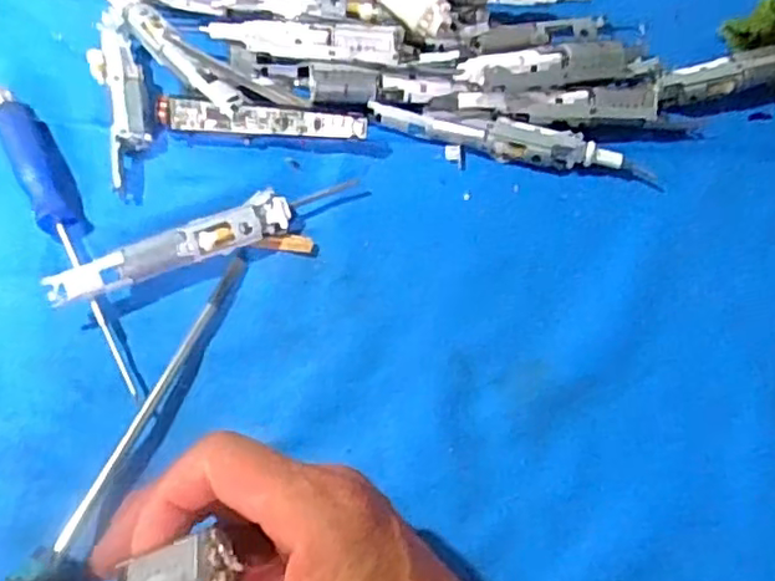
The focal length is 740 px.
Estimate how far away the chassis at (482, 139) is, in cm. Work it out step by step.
Opposite edges: (382, 126), (624, 156)
Real size ≈ 12.7 cm
Size in pixels = √((624 − 382)² + (156 − 126)²) = 244 px
Distance = focal length × real size / size in pixels = 740 × 12.7 / 244 = 38.5 cm
